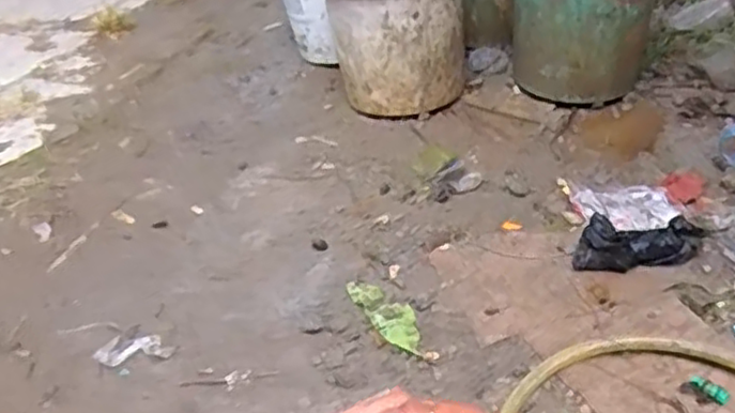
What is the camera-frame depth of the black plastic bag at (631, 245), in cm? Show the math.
Opposite edges: (577, 242), (701, 244)
Real span parallel to the image plane ≈ 18.6 cm
Span in pixels = √((701 - 577)² + (244 - 242)²) = 124 px
Focal length ≈ 730 px
Depth = focal length · real span / span in pixels = 730 · 18.6 / 124 = 109.5 cm
